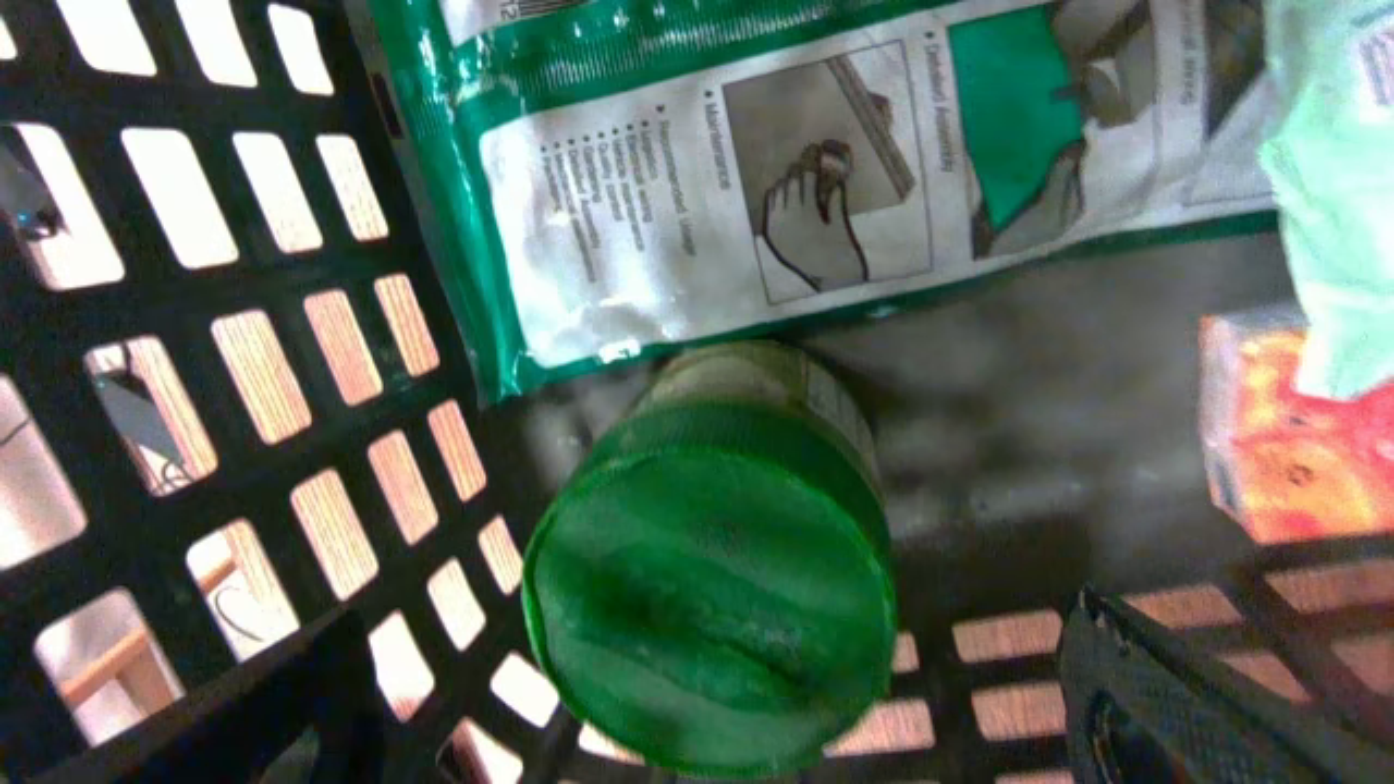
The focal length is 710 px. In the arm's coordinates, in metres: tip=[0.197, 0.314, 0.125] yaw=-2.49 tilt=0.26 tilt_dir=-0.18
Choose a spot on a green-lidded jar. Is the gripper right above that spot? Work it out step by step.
Green-lidded jar: pixel (708, 595)
Spot straight below the gripper: (719, 555)
Offset right in the image ≈ -0.002 m
Offset up in the image ≈ -0.009 m
Image right, in the arm's axes = (cos(yaw), sin(yaw)) = (cos(-2.49), sin(-2.49)) = (-0.795, -0.606)
Image up, in the arm's axes = (-sin(yaw), cos(yaw)) = (0.606, -0.795)
Move = offset right * image right + offset up * image up = -0.002 * (-0.795, -0.606) + (-0.009) * (0.606, -0.795) = (-0.004, 0.008) m
Target = tip + move = (0.197, 0.314) + (-0.004, 0.008) = (0.193, 0.322) m
Length of the move = sqrt((-0.004)^2 + 0.008^2) = 0.009 m
Lined up (within 0.02 m)? 0.009 < 0.02, so yes
